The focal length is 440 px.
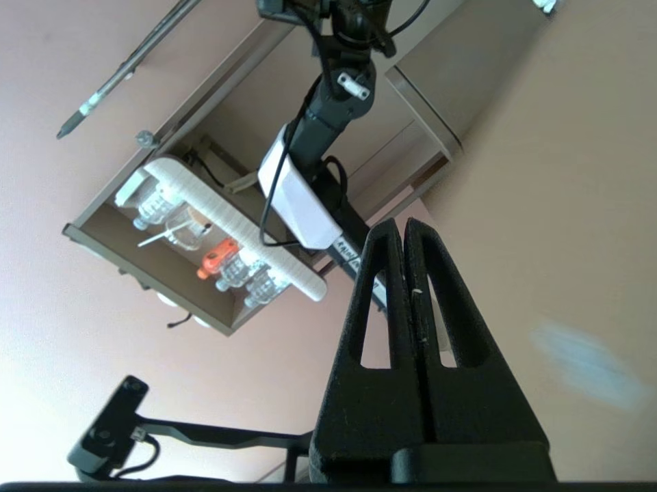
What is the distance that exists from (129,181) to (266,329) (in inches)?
24.57

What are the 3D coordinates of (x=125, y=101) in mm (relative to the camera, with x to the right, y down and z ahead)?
(-502, -359, 1133)

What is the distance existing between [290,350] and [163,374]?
0.415 metres

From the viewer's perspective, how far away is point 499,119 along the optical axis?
2.800 feet

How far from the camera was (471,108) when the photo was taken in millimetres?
850

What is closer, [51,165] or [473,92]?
[473,92]

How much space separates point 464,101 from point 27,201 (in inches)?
44.07

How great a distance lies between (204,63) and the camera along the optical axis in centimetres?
111.1

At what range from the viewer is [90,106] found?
107.9cm

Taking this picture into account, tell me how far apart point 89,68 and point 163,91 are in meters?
0.171

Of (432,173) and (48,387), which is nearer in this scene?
(432,173)

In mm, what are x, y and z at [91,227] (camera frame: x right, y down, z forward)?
(-584, -46, 1133)

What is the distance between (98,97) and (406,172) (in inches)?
29.68

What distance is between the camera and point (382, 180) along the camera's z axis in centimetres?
116.6

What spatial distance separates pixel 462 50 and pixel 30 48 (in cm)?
98.2

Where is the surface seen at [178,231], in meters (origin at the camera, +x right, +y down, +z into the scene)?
(-0.354, -0.034, 1.071)

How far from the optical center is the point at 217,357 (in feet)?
4.842

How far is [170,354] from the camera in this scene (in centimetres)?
145.0

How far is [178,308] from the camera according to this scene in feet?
4.535

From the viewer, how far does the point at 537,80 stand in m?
0.809
